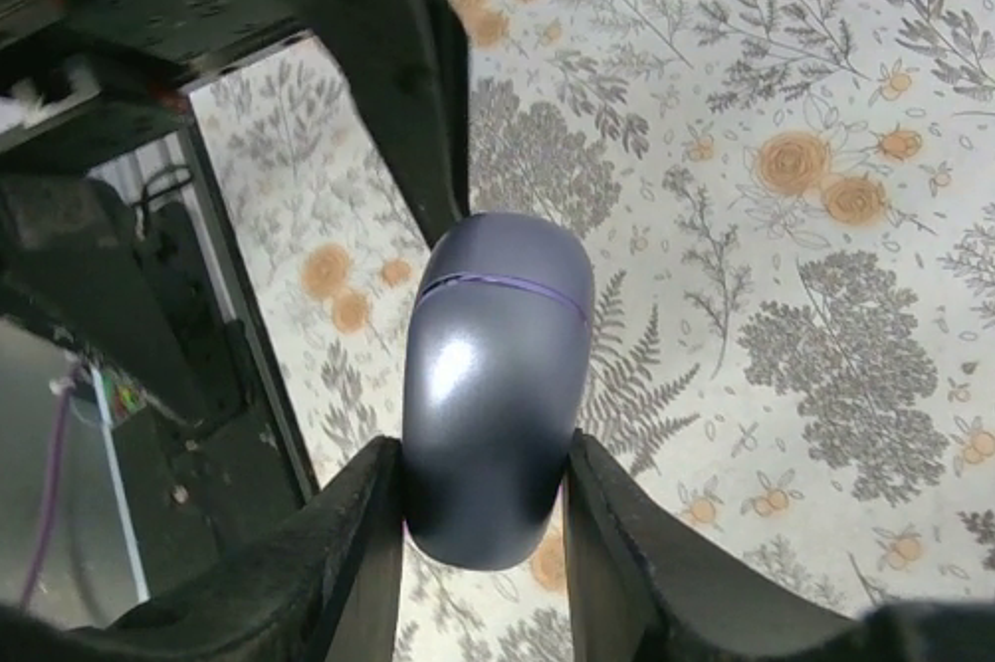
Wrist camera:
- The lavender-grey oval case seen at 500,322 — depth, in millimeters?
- 119 millimeters
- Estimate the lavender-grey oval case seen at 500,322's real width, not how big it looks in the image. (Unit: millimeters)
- 25 millimeters
